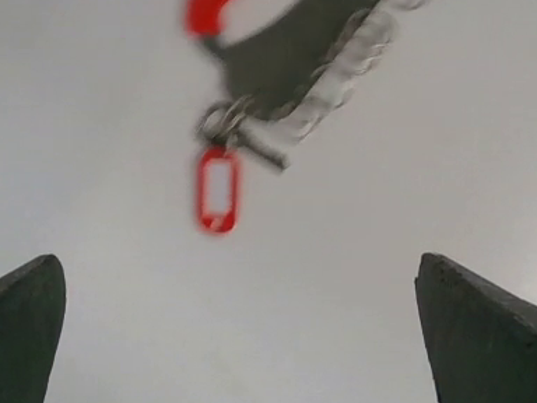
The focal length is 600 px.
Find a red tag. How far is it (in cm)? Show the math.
Pixel: (216, 193)
Endpoints: (215, 232), (219, 147)
Span in the image = sqrt((219 - 215)^2 + (232 - 147)^2) = 85 px
Physical span: about 4.8 cm
Depth = focal length * physical span / span in the image = 600 * 4.8 / 85 = 33.9 cm
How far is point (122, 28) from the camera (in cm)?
32.8
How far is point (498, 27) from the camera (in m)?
0.302
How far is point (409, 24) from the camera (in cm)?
30.8
